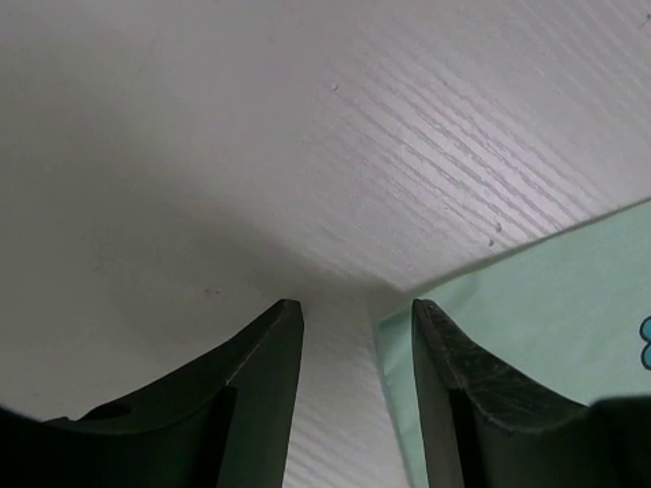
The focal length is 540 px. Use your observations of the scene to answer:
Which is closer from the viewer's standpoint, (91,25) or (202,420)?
(202,420)

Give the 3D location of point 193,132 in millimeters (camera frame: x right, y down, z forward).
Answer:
(-33, -29, 141)

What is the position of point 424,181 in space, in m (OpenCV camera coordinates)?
(0.028, -0.018, 0.151)

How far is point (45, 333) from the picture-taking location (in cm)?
14.6

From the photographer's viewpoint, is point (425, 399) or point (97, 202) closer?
point (425, 399)

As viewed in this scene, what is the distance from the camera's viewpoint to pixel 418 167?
0.494 ft

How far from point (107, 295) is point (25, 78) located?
0.184ft

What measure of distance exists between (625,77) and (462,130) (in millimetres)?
54

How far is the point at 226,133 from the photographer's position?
0.14 m

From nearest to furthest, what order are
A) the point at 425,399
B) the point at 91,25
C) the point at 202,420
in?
1. the point at 202,420
2. the point at 425,399
3. the point at 91,25

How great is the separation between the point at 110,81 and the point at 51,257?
1.84 inches

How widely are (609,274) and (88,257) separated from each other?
0.504 feet

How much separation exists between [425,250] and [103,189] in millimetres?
88

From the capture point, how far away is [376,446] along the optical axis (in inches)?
6.48

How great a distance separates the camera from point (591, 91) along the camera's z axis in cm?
15.3

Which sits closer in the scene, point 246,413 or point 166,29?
point 246,413

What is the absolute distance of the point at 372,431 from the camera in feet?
0.54

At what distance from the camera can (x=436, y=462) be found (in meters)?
0.09

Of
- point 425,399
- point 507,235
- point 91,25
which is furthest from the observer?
point 507,235

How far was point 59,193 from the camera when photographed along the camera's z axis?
0.14m

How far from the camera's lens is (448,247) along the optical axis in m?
0.16

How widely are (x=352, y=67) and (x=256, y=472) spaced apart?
3.99 inches

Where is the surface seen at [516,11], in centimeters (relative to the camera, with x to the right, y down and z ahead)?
(5.3, -6.5, 14.6)
